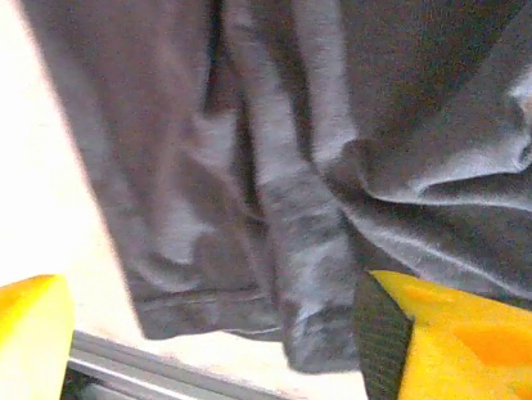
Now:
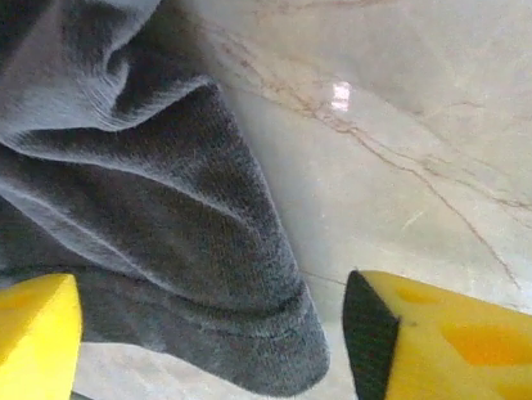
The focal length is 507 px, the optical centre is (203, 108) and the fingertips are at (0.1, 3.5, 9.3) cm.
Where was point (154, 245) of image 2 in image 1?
[516, 263]
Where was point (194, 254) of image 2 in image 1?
out of view
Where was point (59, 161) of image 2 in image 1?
[445, 205]
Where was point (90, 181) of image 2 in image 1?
[451, 223]
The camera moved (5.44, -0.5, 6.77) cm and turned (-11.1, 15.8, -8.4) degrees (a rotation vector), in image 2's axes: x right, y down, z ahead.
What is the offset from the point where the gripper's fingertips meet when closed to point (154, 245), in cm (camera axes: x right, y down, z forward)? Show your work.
Same point in image 1: (516, 263)
Lens distortion: small
With the camera's turn undone = (516, 263) rotated by (11.1, -15.8, 8.4) degrees = (324, 177)
Parallax in x = 324 - 154 = 170 px
Pixels from centre = 324 - 203 = 121 px
Depth = (focal length × move right - pixels from centre × move ahead) / parallax = (507 × 5.44 - 121 × 6.77) / 170 = (2758.08 - 819.17) / 170 = 1938.91 / 170 = 11.4 cm
Right of the camera = (x - centre x) × depth / focal length = (154 - 203) × 11.4 / 507 = -1.1 cm
Down from the camera = (y - centre y) × depth / focal length = (245 - 108) × 11.4 / 507 = 3.1 cm
From the fingertips = (right, down, depth) - fingertips = (-1.1, 3.1, 11.4) - (0.1, 3.5, 9.3) = (-1.2, -0.4, 2.1) cm
Between the fingers? no
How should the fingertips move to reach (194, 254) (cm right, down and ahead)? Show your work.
Same point in image 1: out of view, so can't triangulate
Estimated depth ≈ 10.5 cm
Right of the camera = (x - centre x) × depth / focal length = (194 - 203) × 10.5 / 507 = -0.2 cm
Down from the camera = (y - centre y) × depth / focal length = (254 - 108) × 10.5 / 507 = 3.0 cm
From the fingertips = (right, down, depth) - fingertips = (-0.2, 3.0, 10.5) - (0.1, 3.5, 9.3) = (-0.3, -0.5, 1.2) cm
Between the fingers? maybe
